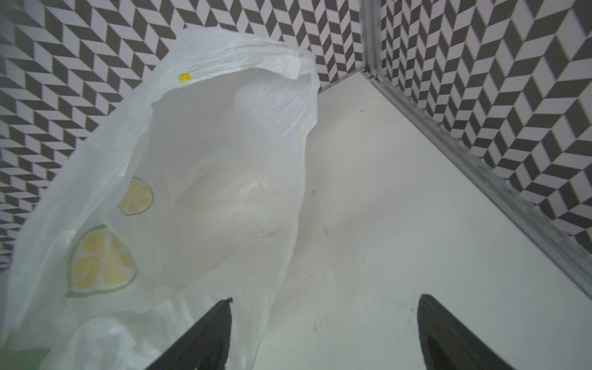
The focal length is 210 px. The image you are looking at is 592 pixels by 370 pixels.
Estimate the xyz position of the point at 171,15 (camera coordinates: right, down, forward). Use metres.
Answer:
(-0.215, -0.256, 0.328)

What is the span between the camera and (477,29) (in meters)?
0.261

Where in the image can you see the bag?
(224, 160)

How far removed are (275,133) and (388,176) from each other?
0.196m

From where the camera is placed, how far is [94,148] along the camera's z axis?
0.551 ft

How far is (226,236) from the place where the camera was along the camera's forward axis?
36.3 centimetres

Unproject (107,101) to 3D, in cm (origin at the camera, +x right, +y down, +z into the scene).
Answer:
(-35.8, -14.7, 37.2)

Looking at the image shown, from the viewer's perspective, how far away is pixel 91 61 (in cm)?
33.0

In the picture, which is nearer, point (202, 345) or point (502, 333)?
point (202, 345)

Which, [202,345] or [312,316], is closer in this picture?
[202,345]

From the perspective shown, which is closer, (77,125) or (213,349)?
(213,349)

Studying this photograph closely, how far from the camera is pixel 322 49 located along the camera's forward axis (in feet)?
1.501

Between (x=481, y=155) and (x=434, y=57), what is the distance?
0.573 ft

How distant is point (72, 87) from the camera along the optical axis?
1.124ft

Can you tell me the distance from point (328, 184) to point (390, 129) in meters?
0.159

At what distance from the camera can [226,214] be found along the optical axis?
384mm

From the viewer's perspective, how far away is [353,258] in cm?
29.4

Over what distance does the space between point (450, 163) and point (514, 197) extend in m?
0.097
